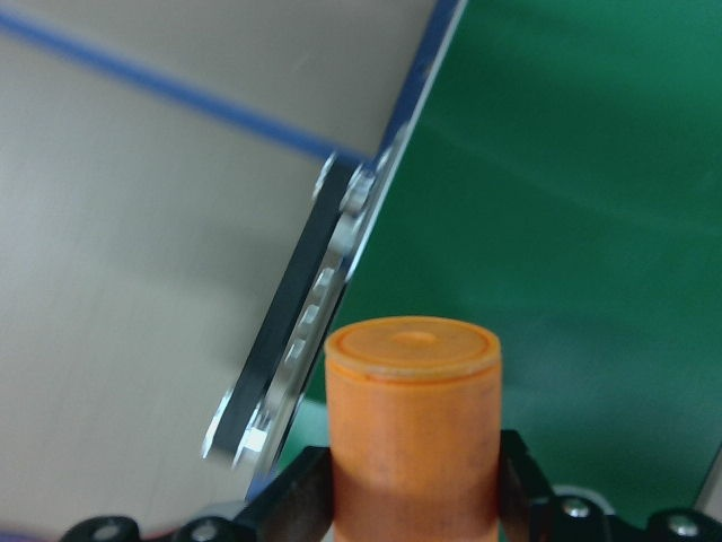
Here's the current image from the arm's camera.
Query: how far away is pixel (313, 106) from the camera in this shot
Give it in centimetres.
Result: 25.9 centimeters
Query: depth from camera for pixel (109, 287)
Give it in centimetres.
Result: 26.6 centimeters
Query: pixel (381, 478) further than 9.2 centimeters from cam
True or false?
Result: true
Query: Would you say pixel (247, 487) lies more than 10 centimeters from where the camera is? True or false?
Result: true
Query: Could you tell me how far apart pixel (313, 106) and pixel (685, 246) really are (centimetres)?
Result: 17.4 centimeters
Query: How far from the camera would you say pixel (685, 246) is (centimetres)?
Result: 18.8 centimeters
